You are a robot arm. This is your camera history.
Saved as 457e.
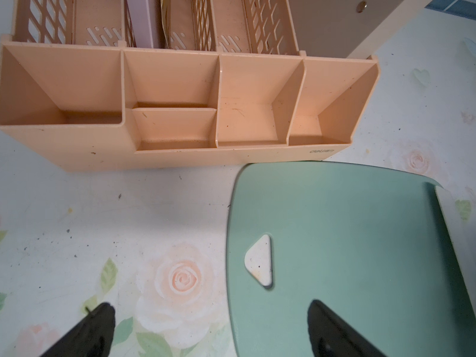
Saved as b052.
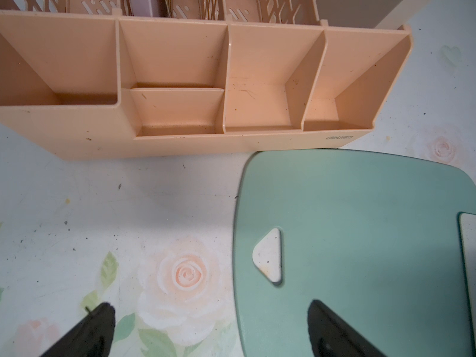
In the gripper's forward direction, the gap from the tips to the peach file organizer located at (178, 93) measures 11.9 cm.
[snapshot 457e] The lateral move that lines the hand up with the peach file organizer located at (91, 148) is 10.4 cm left.
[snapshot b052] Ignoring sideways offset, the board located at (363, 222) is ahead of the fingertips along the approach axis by 13.6 cm.
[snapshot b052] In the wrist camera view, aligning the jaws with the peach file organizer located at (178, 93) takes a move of 2.9 cm left and 7.7 cm up.
